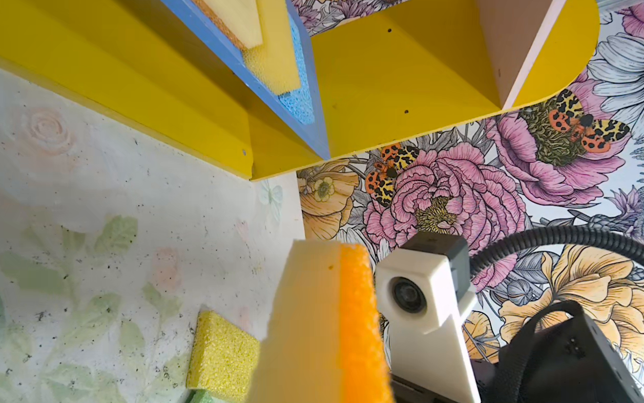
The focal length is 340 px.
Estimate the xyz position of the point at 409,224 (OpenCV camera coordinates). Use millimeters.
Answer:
(209, 54, 819)

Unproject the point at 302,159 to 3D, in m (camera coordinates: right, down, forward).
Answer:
(-0.031, -0.062, 0.562)

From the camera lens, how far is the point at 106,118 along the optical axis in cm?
33.3

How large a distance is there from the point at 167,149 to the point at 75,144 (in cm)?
11.5

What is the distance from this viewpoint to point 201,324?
38.2cm

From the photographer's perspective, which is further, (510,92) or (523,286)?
(523,286)

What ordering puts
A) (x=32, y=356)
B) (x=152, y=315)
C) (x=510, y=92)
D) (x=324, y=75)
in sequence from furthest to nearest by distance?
(x=324, y=75), (x=510, y=92), (x=152, y=315), (x=32, y=356)

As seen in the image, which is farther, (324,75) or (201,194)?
(324,75)

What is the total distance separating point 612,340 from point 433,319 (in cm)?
77.5

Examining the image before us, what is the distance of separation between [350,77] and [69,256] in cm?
43.6

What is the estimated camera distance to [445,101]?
504mm

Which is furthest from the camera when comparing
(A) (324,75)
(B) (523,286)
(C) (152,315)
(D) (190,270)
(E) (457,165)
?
(E) (457,165)

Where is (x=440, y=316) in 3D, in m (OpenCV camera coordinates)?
(0.051, 0.046, 0.145)

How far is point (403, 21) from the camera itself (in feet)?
1.78

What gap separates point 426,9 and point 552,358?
492 mm

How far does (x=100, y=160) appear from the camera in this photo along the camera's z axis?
316 mm

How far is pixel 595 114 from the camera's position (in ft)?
2.41

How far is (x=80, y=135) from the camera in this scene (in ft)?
0.99

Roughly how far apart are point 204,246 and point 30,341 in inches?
8.12

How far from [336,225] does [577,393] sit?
0.70 m

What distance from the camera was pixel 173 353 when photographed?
0.34 metres

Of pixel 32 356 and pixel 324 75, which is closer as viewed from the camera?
pixel 32 356

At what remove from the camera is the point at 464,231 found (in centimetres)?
77.8
